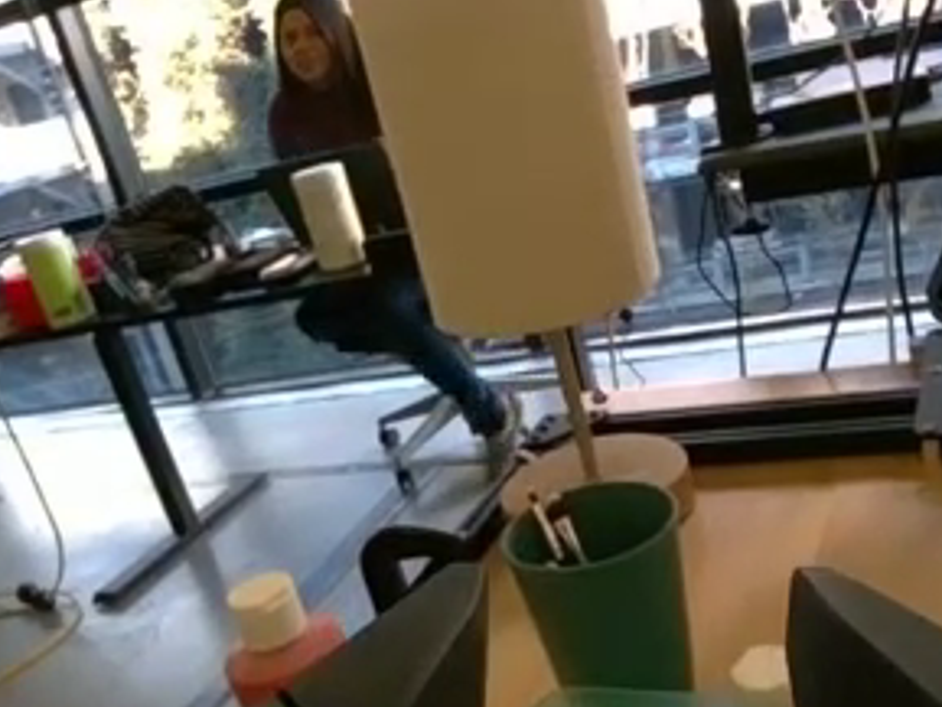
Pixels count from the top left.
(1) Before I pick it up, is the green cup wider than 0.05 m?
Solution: yes
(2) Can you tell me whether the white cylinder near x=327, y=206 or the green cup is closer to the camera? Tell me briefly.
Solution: Looks like the green cup.
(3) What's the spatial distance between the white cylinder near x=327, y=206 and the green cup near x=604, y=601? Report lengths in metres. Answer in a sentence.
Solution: They're about 1.92 m apart.
